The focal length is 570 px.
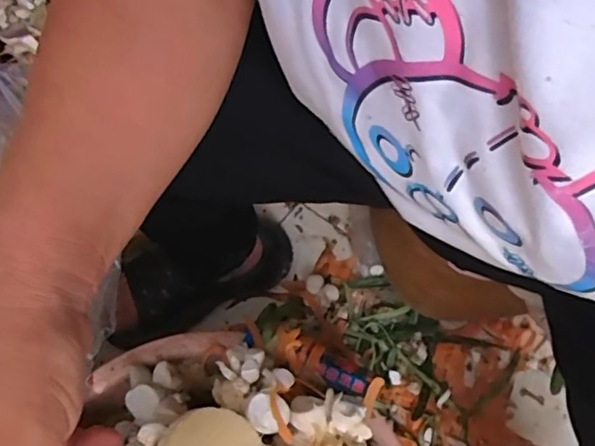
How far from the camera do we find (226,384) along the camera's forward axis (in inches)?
20.38

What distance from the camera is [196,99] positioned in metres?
0.306

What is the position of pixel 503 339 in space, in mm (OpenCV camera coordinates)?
(257, 146, 724)

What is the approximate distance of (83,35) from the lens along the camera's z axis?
270 mm

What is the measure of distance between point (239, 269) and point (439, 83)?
1.856 feet

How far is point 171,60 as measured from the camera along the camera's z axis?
0.289 meters

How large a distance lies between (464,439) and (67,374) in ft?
1.859

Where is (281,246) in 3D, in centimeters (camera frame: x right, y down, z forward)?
(-2.2, 3.2, 76.1)

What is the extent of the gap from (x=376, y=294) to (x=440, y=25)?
1.892 feet

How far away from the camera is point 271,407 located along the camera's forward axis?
0.478 m

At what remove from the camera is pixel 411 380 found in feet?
2.278

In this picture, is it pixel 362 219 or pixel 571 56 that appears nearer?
pixel 571 56

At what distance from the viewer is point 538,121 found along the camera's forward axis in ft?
0.573

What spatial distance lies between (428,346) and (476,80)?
0.562 metres

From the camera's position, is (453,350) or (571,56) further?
(453,350)

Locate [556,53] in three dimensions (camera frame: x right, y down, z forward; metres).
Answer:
(0.074, -0.048, 0.166)

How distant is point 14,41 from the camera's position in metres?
0.644

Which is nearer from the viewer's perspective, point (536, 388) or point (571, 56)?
point (571, 56)

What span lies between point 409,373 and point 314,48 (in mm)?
540

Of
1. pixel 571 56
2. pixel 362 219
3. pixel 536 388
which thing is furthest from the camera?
pixel 362 219

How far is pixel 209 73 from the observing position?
1.023 feet

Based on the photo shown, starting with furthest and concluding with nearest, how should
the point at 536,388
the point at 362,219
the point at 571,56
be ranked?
the point at 362,219 > the point at 536,388 > the point at 571,56

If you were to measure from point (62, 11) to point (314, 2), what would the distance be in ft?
0.440
